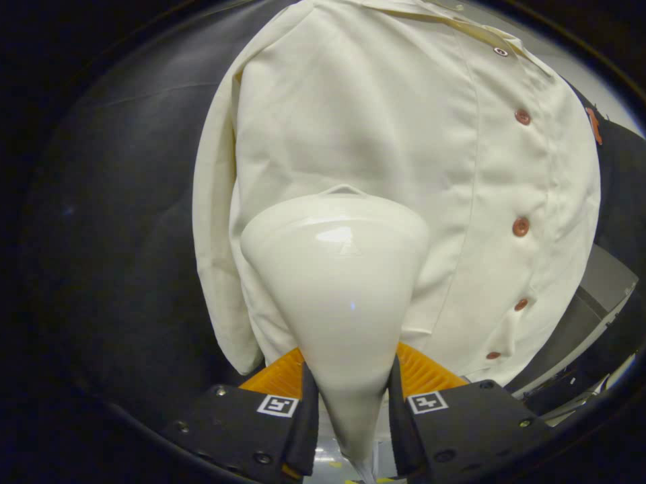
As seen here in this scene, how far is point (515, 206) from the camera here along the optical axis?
0.386 feet

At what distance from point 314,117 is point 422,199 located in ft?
0.314

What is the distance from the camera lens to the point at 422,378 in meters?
0.075

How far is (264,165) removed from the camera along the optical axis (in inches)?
5.26

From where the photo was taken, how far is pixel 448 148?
0.376ft

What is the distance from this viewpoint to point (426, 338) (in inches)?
5.93

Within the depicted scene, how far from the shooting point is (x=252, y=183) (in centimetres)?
13.8

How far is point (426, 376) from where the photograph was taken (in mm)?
76

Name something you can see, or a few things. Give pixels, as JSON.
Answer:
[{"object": "cream button-up shirt", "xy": [391, 134]}, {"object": "white garment steamer", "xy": [341, 283]}]

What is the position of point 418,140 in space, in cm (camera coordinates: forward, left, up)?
(11.6, -5.9, 7.7)

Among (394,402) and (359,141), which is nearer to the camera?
(394,402)

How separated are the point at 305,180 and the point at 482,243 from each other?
13.8cm

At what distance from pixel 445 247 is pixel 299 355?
0.128 meters

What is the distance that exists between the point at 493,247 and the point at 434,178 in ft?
0.265

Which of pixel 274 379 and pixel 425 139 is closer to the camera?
pixel 274 379

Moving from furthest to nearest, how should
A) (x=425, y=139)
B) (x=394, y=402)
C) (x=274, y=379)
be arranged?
(x=425, y=139), (x=274, y=379), (x=394, y=402)

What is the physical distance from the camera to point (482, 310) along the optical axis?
0.140 metres

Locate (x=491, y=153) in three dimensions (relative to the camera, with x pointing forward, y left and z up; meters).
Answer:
(0.111, -0.121, 0.078)
